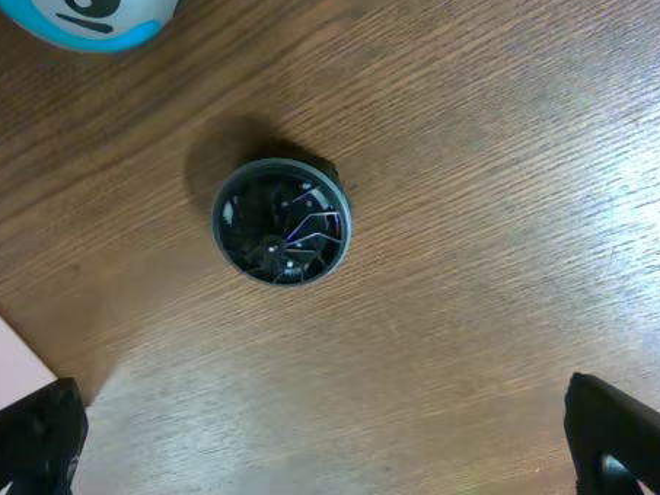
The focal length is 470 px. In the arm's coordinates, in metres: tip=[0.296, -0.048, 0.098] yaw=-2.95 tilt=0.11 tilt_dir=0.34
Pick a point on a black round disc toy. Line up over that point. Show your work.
Black round disc toy: at (281, 211)
Going straight down, the gripper lands at: (338, 226)
Error right in the image ~ -0.020 m
Error up in the image ~ 0.005 m
Image right, in the arm's axes = (cos(yaw), sin(yaw)) = (cos(-2.95), sin(-2.95)) = (-0.982, -0.190)
Image up, in the arm's axes = (-sin(yaw), cos(yaw)) = (0.190, -0.982)
Move = error right * image right + error up * image up = -0.020 * (-0.982, -0.190) + 0.005 * (0.190, -0.982) = (0.021, -0.001) m
Goal = tip + move = (0.296, -0.048) + (0.021, -0.001) = (0.317, -0.049) m
Distance to move = sqrt(0.021**2 + (-0.001)**2) = 0.021 m
Lined up to begin with (within 0.02 m)? 0.021 >= 0.02, so no
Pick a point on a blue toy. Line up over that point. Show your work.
Blue toy: at (98, 12)
Going straight down, the gripper lands at: (338, 226)
Error right in the image ~ -0.063 m
Error up in the image ~ 0.070 m
Image right, in the arm's axes = (cos(yaw), sin(yaw)) = (cos(-2.95), sin(-2.95)) = (-0.982, -0.190)
Image up, in the arm's axes = (-sin(yaw), cos(yaw)) = (0.190, -0.982)
Move = error right * image right + error up * image up = -0.063 * (-0.982, -0.190) + 0.070 * (0.190, -0.982) = (0.075, -0.057) m
Goal = tip + move = (0.296, -0.048) + (0.075, -0.057) = (0.371, -0.105) m
Distance to move = sqrt(0.075**2 + (-0.057)**2) = 0.094 m
Lined up to begin with (within 0.02 m)? 0.094 >= 0.02, so no
